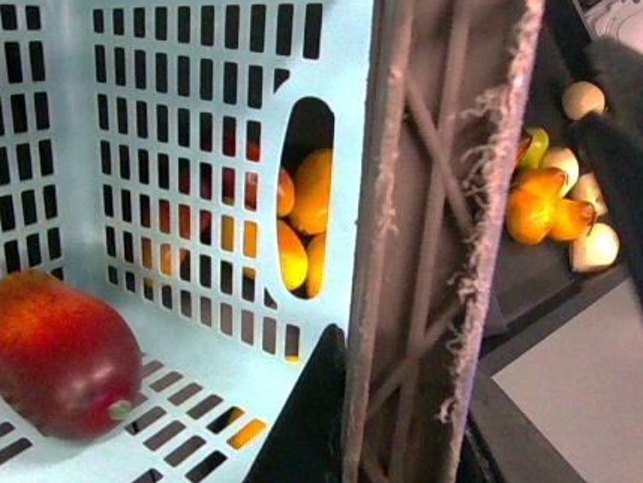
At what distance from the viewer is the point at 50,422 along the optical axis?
0.922 feet

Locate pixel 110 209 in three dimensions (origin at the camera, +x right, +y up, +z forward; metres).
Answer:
(-0.128, 0.020, 0.361)

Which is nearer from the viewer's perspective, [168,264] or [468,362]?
[468,362]

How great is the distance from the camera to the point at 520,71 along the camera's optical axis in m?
0.060

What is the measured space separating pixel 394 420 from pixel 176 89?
0.838 feet

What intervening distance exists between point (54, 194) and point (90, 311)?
0.283 feet

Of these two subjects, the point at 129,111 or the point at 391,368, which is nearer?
the point at 391,368

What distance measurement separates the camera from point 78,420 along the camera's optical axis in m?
0.282

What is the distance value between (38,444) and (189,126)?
0.169 metres

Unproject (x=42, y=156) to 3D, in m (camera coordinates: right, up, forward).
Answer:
(-0.156, 0.048, 0.332)

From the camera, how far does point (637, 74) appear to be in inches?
8.87

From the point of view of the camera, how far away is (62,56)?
1.055ft

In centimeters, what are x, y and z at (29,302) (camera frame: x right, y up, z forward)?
(-14.5, -3.0, 29.7)

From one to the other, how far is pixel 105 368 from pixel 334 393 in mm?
240

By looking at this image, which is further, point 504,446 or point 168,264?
point 168,264

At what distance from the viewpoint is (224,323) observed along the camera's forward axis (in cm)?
33.1

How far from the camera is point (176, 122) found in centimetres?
29.4

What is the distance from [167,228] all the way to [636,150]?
23.7 centimetres

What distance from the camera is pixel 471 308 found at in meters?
0.065

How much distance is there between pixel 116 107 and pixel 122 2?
0.055 metres

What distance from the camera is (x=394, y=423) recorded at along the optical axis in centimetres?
6.9
